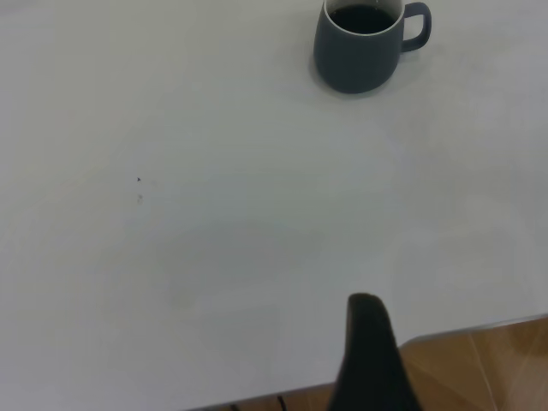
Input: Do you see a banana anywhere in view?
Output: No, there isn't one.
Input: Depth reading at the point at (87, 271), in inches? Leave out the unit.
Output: 20.0
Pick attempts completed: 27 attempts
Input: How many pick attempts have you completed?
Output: 27 attempts
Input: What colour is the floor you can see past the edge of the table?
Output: The floor is a warm brown.
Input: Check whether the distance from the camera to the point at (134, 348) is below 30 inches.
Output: yes
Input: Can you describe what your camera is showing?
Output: A dark mug holding a dark liquid sits on a pale tabletop, with a black gripper part at the bottom edge and a wooden floor beyond the table.
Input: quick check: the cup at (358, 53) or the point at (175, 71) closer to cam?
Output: cup at (358, 53)
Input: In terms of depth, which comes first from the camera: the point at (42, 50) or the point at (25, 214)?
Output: point at (25, 214)
